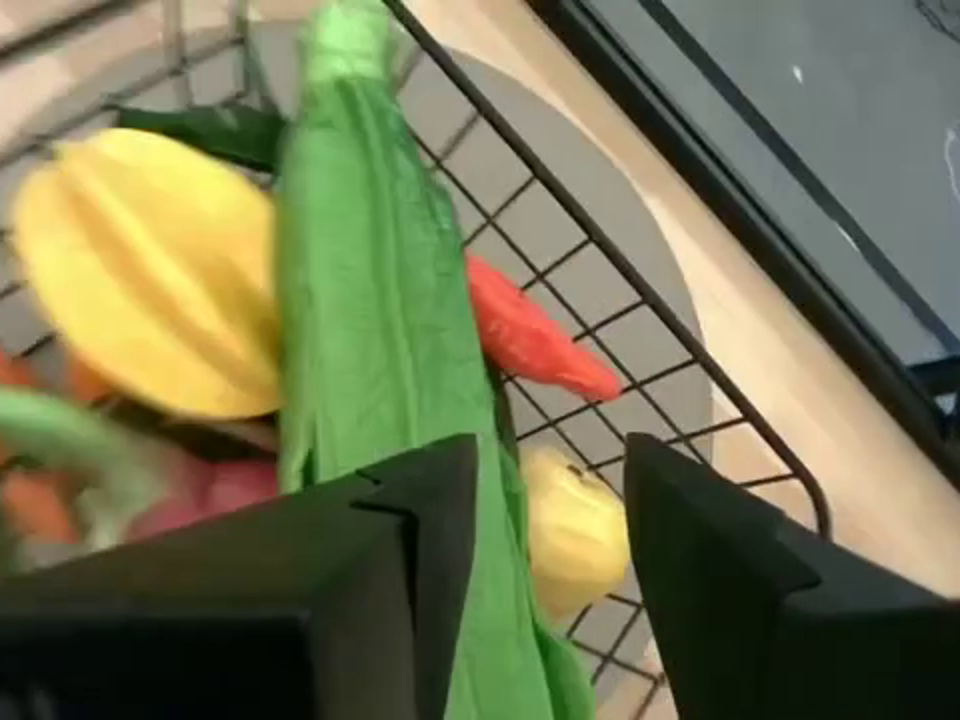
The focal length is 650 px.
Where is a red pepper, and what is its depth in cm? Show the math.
Location: (535, 341)
Opposite edges: (507, 368), (550, 318)
Size in the image = sqrt((550 - 507)^2 + (368 - 318)^2) = 66 px
Physical size ≈ 2.4 cm
Distance = focal length * physical size / size in the image = 650 * 2.4 / 66 = 23.6 cm
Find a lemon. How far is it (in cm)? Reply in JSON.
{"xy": [575, 529], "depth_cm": 24.0}
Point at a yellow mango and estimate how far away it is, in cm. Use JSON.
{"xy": [167, 263], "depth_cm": 19.0}
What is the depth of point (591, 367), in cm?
23.3
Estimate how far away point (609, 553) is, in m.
0.245
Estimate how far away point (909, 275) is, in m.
1.759
